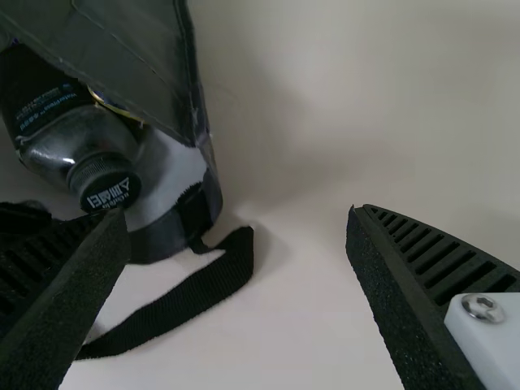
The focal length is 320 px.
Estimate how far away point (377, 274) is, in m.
0.089
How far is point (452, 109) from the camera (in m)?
0.174
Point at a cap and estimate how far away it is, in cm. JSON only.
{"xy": [106, 182], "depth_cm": 18.7}
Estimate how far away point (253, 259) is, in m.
0.191
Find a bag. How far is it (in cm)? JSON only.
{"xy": [119, 56], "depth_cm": 11.4}
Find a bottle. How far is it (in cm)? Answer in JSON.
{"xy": [69, 140], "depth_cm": 19.0}
